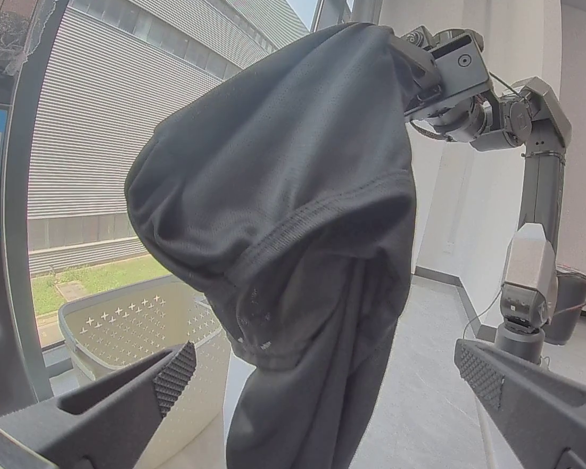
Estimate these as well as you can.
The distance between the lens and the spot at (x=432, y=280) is 208 centimetres.
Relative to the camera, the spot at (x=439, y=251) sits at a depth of 200 centimetres.
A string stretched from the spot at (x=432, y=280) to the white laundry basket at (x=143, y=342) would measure 206 centimetres.
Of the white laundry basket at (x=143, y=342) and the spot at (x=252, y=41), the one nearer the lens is the white laundry basket at (x=143, y=342).
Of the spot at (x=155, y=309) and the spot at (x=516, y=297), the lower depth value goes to the spot at (x=516, y=297).
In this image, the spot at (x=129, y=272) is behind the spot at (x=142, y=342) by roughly 19 centimetres.
